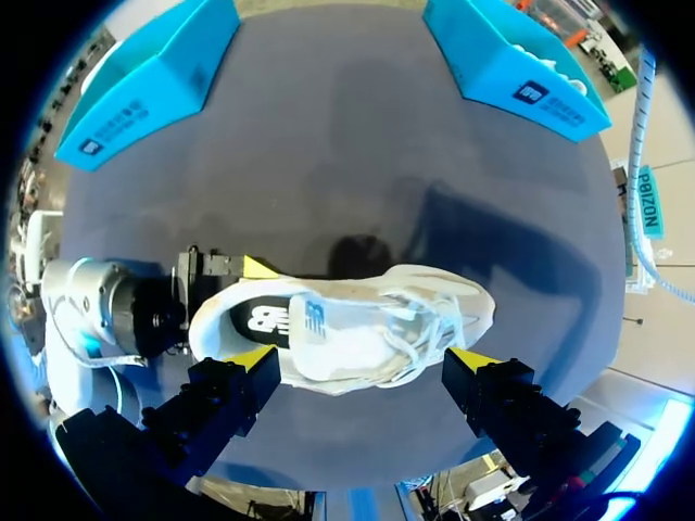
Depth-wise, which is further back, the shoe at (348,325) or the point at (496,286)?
Of the shoe at (348,325) and the point at (496,286), the camera is farther from the point at (496,286).
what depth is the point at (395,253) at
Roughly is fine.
From where the picture was taken, the point at (395,253) is about 26 cm away.
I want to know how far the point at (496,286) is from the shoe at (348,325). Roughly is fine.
From the point at (496,286) to the shoe at (348,325) it is 23 cm.
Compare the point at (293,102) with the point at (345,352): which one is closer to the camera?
Comparing how far the point at (293,102) and the point at (345,352) are from the camera, the nearer is the point at (345,352).
